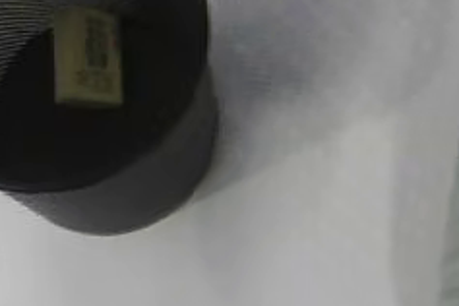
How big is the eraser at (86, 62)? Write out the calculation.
Physical size ~ 3.4 cm
Edges: (84, 8), (89, 106)
Size in the image = sqrt((89 - 84)**2 + (106 - 8)**2) = 98 px
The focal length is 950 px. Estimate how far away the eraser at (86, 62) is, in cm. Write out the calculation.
Depth = focal length * physical size / size in the image = 950 * 3.4 / 98 = 33.0 cm
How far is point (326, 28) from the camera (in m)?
0.348
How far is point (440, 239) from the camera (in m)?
0.338
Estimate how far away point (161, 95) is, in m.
0.335
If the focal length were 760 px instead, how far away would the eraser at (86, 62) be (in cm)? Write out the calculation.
Depth = focal length * physical size / size in the image = 760 * 3.4 / 98 = 26.4 cm
